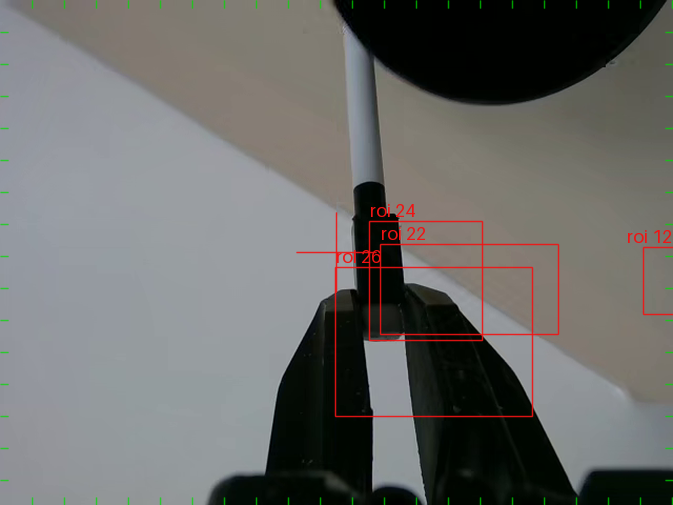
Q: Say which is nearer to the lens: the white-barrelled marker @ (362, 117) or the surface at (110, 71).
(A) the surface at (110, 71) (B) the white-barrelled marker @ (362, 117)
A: B
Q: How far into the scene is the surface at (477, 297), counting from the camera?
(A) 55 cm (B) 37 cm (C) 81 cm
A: A
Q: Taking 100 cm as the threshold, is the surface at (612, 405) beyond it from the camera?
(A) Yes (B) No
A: B
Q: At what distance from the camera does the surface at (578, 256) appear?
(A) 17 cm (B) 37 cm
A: B
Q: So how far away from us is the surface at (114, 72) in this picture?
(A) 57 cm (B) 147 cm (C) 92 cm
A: A
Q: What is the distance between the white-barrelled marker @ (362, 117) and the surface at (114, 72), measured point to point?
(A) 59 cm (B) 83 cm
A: A
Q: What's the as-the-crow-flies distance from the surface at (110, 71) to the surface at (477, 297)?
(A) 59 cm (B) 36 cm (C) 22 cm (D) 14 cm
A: A
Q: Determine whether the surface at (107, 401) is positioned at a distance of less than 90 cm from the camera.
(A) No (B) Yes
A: B
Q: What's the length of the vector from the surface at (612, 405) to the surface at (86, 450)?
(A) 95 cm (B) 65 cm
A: B
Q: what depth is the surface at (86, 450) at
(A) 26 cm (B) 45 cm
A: B
